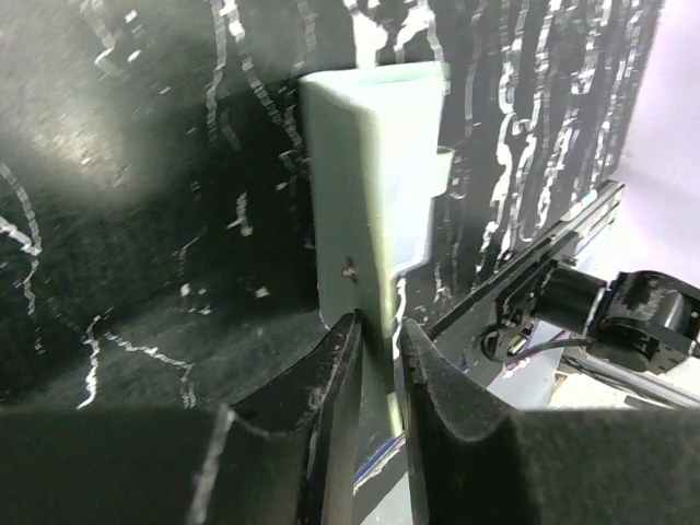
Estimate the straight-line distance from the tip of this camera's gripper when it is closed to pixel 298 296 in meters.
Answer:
0.066

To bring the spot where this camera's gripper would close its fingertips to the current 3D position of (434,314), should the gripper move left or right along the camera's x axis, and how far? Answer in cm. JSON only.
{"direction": "right", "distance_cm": 5.0}

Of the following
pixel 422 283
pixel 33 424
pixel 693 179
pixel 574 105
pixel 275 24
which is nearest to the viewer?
pixel 33 424

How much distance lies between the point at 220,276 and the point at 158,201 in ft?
0.122

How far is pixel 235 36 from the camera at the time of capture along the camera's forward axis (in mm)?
146

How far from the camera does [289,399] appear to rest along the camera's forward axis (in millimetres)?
82

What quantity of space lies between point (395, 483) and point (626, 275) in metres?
0.296

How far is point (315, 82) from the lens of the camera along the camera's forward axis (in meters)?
0.162

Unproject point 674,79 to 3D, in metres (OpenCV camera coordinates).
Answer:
(0.409, -0.231, 0.562)

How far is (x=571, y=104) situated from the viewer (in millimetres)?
393

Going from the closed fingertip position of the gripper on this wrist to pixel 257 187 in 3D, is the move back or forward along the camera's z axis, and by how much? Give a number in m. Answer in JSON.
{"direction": "forward", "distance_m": 0.023}

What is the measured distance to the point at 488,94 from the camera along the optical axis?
0.276m

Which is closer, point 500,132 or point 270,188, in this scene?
point 270,188

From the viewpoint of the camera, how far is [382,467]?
33.8cm

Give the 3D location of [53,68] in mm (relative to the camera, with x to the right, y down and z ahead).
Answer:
(-69, -45, 115)

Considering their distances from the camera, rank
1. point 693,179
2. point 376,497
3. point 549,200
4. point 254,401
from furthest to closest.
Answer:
point 693,179
point 549,200
point 376,497
point 254,401

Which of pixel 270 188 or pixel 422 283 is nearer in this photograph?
pixel 270 188

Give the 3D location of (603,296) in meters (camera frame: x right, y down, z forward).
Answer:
(0.249, 0.034, 0.445)

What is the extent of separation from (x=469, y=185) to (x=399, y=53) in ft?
0.381

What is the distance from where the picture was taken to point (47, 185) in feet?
0.401

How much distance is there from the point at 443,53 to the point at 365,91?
84 millimetres

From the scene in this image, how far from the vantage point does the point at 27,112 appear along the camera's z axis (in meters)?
0.114

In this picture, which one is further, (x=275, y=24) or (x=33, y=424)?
(x=275, y=24)

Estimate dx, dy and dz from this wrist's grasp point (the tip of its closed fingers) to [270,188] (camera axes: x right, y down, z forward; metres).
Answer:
(-0.038, -0.046, 0.027)

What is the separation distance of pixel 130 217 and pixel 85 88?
0.036 metres

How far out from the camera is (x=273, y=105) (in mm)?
165

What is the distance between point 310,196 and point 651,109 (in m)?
0.601
